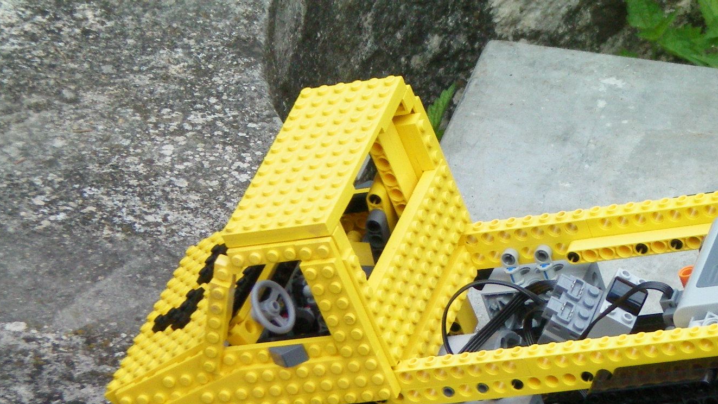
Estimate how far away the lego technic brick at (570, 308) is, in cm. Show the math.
Edges: (569, 273), (539, 344)
Physical size ≈ 3.3 cm
Size in pixels = sqrt((569 - 539)^2 + (344 - 273)^2) = 77 px
Focal length ≈ 3650 px
Distance = focal length * physical size / size in pixels = 3650 * 3.3 / 77 = 156.4 cm
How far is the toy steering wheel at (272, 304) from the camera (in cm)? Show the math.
Edges: (272, 280), (272, 333)
Physical size ≈ 2.2 cm
Size in pixels = 333 - 280 = 53 px
Distance = focal length * physical size / size in pixels = 3650 * 2.2 / 53 = 151.5 cm
